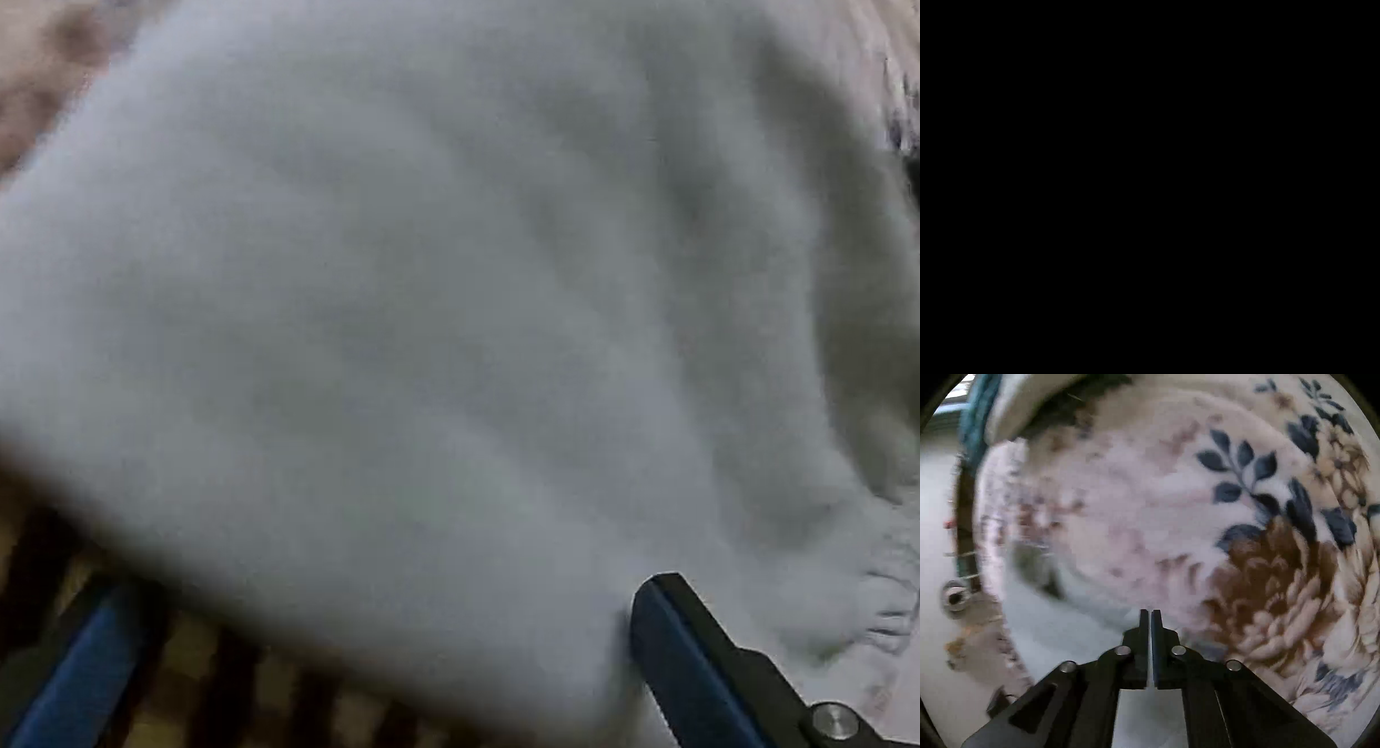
### What's the z-distance of the point at (88, 19) from the camera (centimeters)?
Approximately 18.2 centimeters.

### Tell me how far into the scene the point at (863, 36) sits, measured from the camera. I need it in centimeters.
Approximately 41.8 centimeters.

### How far is the point at (2, 152) from me, looking through this camera (centimeters)?
Approximately 16.7 centimeters.

### Camera-to-point at (56, 34) range (centimeters)?
Approximately 17.6 centimeters.

### What distance separates the point at (864, 56) from the camera (centimeters)?
Approximately 40.9 centimeters.

### Give the depth of the point at (15, 119) relative to the camera. I need it in centimeters.
Approximately 17.0 centimeters.

### Now find how far the point at (88, 19) is from the point at (864, 56). I need it in centimeters.
Approximately 50.4 centimeters.

